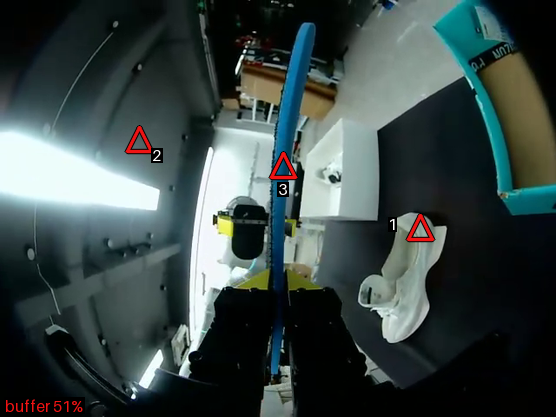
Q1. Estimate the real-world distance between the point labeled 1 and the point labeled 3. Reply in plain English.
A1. It's about 0.32 meters.

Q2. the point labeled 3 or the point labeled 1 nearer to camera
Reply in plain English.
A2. the point labeled 3

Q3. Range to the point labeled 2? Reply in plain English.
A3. I'd estimate 2.44 meters.

